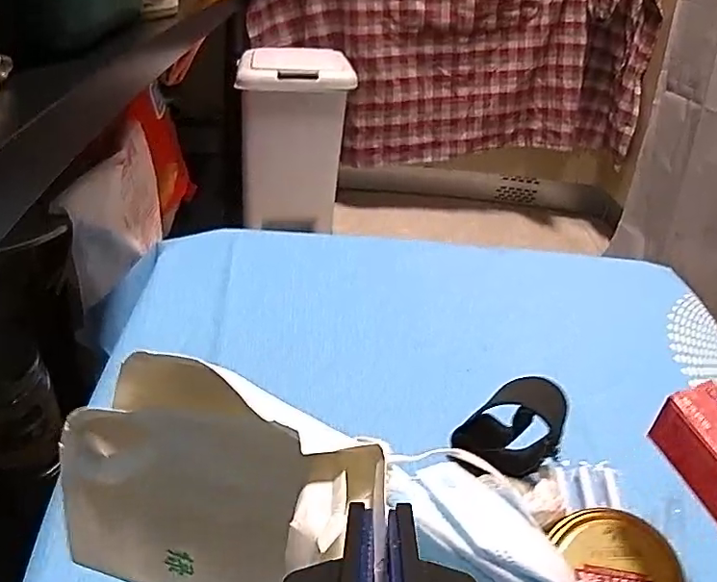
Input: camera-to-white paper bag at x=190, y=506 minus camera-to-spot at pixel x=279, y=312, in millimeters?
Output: About -255 millimeters
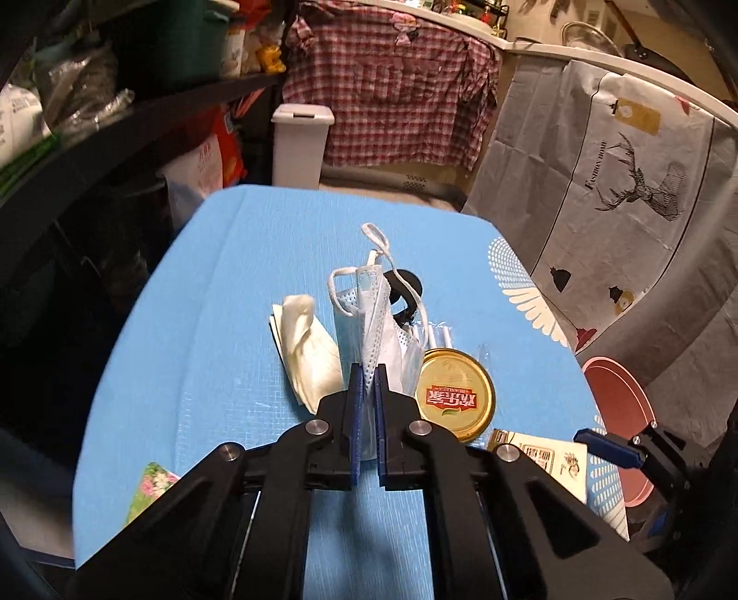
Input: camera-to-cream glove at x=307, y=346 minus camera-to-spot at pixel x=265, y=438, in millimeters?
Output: About 30 millimeters
